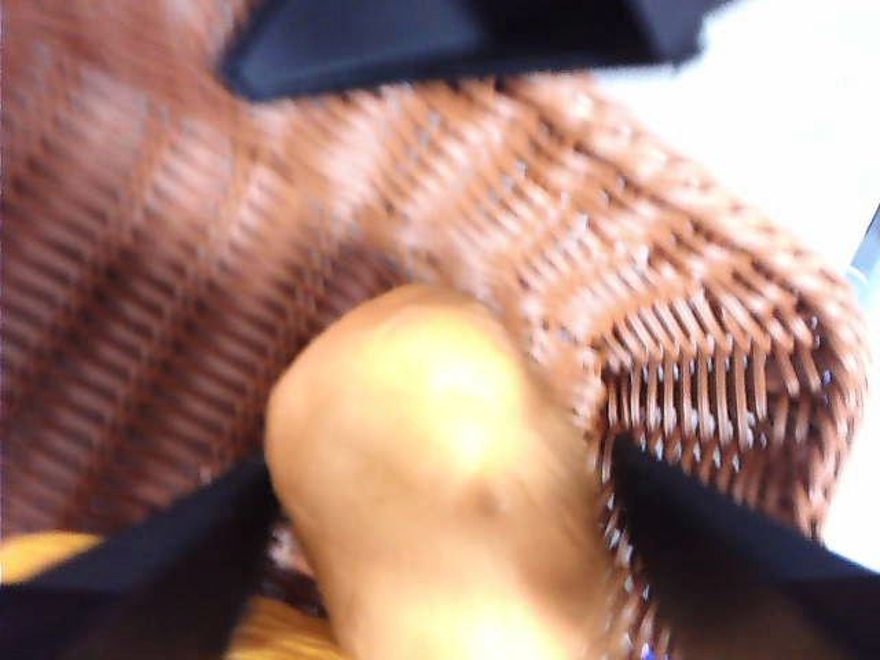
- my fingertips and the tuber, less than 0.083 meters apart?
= yes
